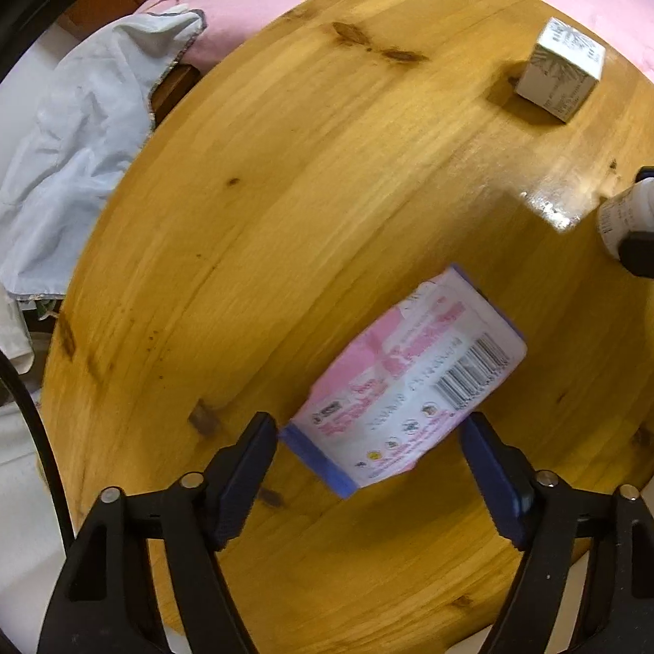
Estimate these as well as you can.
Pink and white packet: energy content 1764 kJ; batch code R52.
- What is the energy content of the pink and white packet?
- 1764 kJ
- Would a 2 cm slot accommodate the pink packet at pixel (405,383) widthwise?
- no
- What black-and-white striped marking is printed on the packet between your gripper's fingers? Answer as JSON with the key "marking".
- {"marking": "barcode"}
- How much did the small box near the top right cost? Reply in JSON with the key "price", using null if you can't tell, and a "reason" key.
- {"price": null, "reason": "The photo doesn't show what the box cost."}
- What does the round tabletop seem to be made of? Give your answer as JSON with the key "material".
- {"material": "wood"}
